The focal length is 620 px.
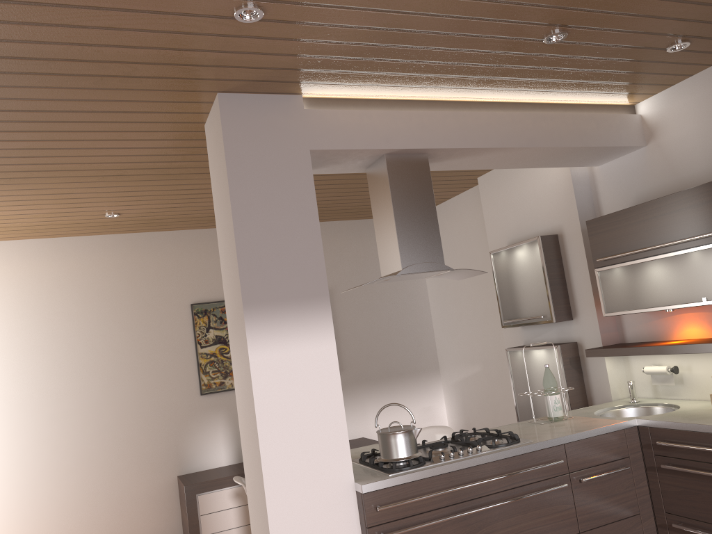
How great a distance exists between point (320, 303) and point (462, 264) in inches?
124

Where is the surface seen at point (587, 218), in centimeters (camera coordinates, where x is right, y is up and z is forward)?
(154, 32, 411)

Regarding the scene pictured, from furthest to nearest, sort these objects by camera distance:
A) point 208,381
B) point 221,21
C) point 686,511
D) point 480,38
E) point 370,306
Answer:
point 370,306 > point 208,381 > point 686,511 > point 480,38 > point 221,21

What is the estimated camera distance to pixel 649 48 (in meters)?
2.95

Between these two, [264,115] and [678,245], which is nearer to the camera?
[264,115]

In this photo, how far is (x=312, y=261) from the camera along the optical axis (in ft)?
9.22

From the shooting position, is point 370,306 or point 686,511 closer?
point 686,511

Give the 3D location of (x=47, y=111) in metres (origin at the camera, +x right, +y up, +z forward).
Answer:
(-1.36, 0.68, 2.72)

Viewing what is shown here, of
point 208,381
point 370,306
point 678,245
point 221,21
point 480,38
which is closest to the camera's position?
point 221,21

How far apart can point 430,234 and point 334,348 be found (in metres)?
0.80

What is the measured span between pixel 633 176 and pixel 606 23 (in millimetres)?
1457

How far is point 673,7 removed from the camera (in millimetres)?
2567

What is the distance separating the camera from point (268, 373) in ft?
8.71

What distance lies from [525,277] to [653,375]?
1.06 meters

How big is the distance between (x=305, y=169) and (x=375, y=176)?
20.0 inches

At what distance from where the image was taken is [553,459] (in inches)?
119

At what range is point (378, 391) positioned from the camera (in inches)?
235

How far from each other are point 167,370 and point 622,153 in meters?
3.92

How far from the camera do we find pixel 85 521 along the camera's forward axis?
4.88 m

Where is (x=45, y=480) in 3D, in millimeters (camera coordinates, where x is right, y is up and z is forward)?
(-2429, -1667, 4824)

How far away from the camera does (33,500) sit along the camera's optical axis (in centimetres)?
477

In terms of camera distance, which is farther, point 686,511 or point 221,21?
point 686,511

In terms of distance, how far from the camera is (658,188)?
3671mm
